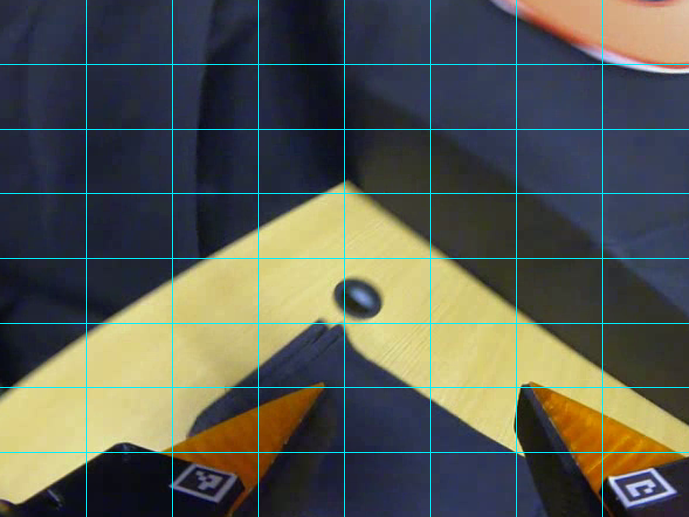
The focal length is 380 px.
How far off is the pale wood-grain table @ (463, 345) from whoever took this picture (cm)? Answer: 37.6
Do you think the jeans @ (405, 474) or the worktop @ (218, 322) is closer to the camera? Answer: jeans
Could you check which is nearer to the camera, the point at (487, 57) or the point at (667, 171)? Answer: point at (667, 171)
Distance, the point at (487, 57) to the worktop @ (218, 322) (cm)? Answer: 35.3
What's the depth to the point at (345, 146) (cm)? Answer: 42.3
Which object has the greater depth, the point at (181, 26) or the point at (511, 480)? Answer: point at (181, 26)
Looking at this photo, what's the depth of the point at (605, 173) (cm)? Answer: 24.2
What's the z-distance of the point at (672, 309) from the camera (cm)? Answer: 25.6
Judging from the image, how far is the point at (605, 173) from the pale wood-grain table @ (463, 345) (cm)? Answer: 24.5
